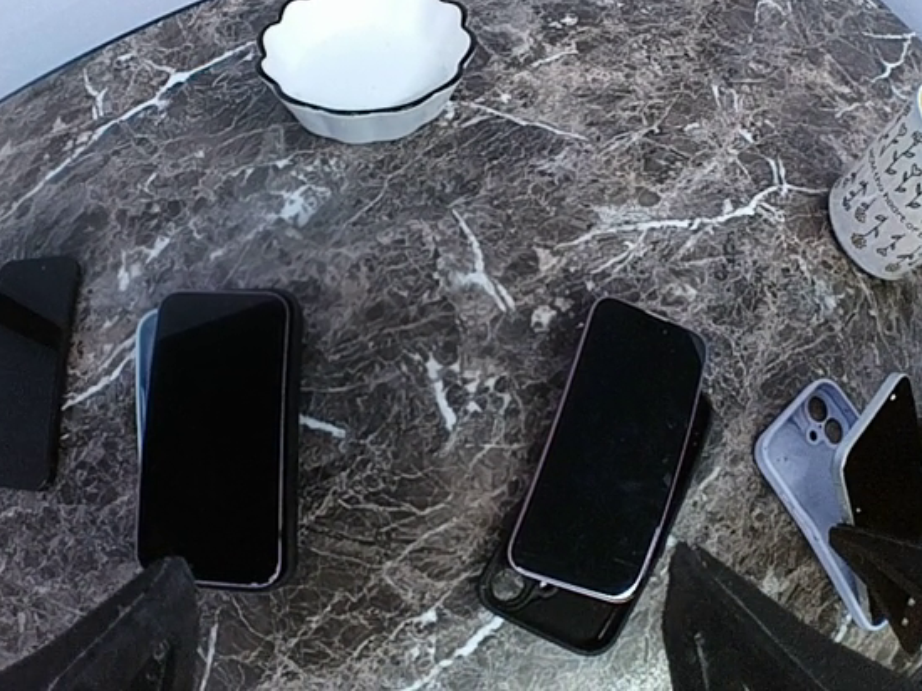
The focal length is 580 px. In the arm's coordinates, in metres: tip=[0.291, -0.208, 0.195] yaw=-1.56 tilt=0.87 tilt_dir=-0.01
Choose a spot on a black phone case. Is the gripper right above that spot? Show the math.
Black phone case: pixel (579, 623)
Spot straight below the gripper: (421, 567)
Gap right in the image ≈ 0.076 m
Gap up in the image ≈ -0.033 m
Image right, in the arm's axes = (cos(yaw), sin(yaw)) = (cos(-1.56), sin(-1.56)) = (0.011, -1.000)
Image up, in the arm's axes = (-sin(yaw), cos(yaw)) = (1.000, 0.011)
Move = gap right × image right + gap up × image up = 0.076 × (0.011, -1.000) + (-0.033) × (1.000, 0.011) = (-0.032, -0.076) m
New position = tip + move = (0.291, -0.208) + (-0.032, -0.076) = (0.259, -0.284) m
Distance to move = √((-0.032)² + (-0.076)²) = 0.082 m
Lined up (within 0.02 m)? 0.082 ≥ 0.02, so no
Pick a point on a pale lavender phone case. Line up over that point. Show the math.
Pale lavender phone case: pixel (795, 448)
Spot straight below the gripper: (421, 567)
Gap right in the image ≈ 0.213 m
Gap up in the image ≈ 0.043 m
Image right, in the arm's axes = (cos(yaw), sin(yaw)) = (cos(-1.56), sin(-1.56)) = (0.011, -1.000)
Image up, in the arm's axes = (-sin(yaw), cos(yaw)) = (1.000, 0.011)
Move = gap right × image right + gap up × image up = 0.213 × (0.011, -1.000) + 0.043 × (1.000, 0.011) = (0.045, -0.213) m
New position = tip + move = (0.291, -0.208) + (0.045, -0.213) = (0.336, -0.421) m
Distance to move = √(0.045² + (-0.213)²) = 0.218 m
Lined up before moving (within 0.02 m)? 0.218 ≥ 0.02, so no
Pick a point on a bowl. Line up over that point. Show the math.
Bowl: pixel (362, 57)
Spot straight below the gripper: (421, 567)
Gap right in the image ≈ -0.037 m
Gap up in the image ≈ 0.320 m
Image right, in the arm's axes = (cos(yaw), sin(yaw)) = (cos(-1.56), sin(-1.56)) = (0.011, -1.000)
Image up, in the arm's axes = (-sin(yaw), cos(yaw)) = (1.000, 0.011)
Move = gap right × image right + gap up × image up = -0.037 × (0.011, -1.000) + 0.320 × (1.000, 0.011) = (0.320, 0.041) m
New position = tip + move = (0.291, -0.208) + (0.320, 0.041) = (0.611, -0.167) m
Distance to move = √(0.320² + 0.041²) = 0.323 m
Lined up before moving (within 0.02 m)? 0.323 ≥ 0.02, so no
